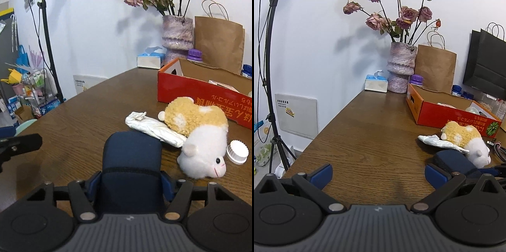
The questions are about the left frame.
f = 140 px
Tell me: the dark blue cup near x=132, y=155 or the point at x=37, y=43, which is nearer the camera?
The dark blue cup near x=132, y=155 is in front.

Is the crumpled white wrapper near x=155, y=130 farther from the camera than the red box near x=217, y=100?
no

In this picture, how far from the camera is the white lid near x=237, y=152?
Somewhere near 16.5 centimeters.

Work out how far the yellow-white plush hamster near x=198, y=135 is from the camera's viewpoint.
It's roughly 15.7 centimeters from the lens.

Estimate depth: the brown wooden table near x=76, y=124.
The brown wooden table near x=76, y=124 sits about 27.4 centimeters away.

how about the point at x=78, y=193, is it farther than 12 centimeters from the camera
no

